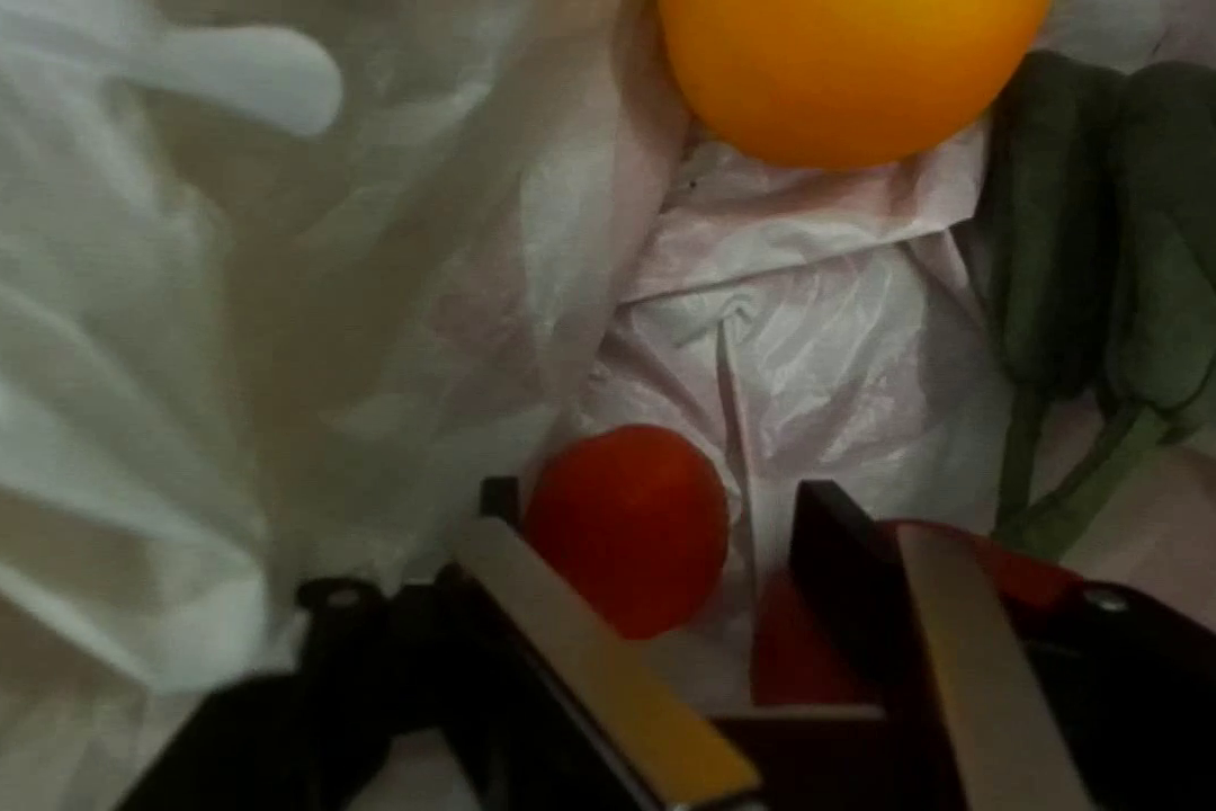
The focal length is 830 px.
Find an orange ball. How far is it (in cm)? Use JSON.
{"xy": [849, 78], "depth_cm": 15.1}
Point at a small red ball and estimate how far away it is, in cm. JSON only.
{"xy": [627, 531], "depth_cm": 17.1}
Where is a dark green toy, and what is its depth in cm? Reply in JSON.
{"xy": [1060, 226], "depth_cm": 17.9}
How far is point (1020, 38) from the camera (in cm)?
15.2
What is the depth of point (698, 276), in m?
0.192
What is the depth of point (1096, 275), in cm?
17.7
